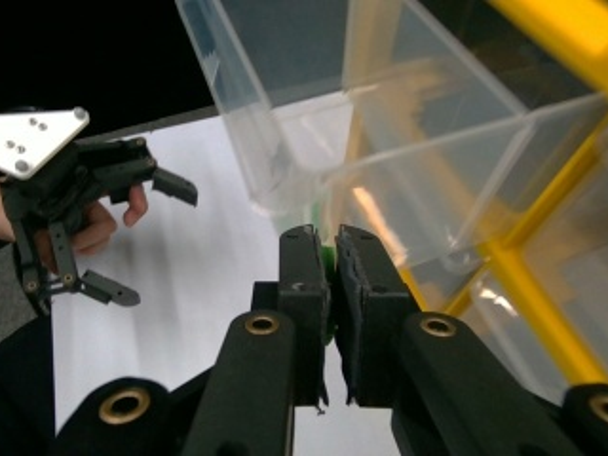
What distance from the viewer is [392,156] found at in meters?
0.106

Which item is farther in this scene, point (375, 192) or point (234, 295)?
point (234, 295)

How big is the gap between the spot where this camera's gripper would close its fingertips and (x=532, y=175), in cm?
7.9

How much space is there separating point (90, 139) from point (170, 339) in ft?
3.390

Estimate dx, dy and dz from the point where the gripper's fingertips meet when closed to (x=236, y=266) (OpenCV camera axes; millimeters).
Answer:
(-72, 33, 303)

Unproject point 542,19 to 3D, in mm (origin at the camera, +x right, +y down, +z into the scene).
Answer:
(67, -59, 120)

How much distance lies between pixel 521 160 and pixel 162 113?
1236mm

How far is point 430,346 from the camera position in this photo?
0.064 m

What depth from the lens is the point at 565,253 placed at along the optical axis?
158 mm

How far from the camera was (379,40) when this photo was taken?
18.1cm

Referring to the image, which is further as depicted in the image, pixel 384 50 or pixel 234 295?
pixel 234 295

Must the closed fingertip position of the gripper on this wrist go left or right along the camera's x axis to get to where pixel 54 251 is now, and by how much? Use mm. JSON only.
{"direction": "left", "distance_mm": 175}

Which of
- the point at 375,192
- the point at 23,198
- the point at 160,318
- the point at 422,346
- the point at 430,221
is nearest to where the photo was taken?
the point at 422,346

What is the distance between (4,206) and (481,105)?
297 millimetres

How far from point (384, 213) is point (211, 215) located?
1.163 ft

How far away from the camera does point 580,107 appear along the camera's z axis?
11.3 centimetres

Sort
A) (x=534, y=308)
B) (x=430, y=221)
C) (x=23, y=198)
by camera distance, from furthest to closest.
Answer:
(x=23, y=198) > (x=534, y=308) > (x=430, y=221)

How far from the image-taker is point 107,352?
36.4 centimetres

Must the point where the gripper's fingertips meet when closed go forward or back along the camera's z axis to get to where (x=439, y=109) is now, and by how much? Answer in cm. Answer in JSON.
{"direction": "forward", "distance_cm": 4.7}

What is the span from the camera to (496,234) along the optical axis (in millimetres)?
177

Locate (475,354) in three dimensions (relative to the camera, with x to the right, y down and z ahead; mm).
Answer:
(26, 19, 63)

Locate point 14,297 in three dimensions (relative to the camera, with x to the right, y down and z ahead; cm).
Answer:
(-76.1, 18.2, 104.4)

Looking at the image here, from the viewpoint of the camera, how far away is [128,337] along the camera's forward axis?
1.220 feet

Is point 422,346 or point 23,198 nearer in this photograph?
point 422,346

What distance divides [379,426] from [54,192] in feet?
1.008

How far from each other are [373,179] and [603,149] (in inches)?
2.52

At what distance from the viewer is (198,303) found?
1.290ft
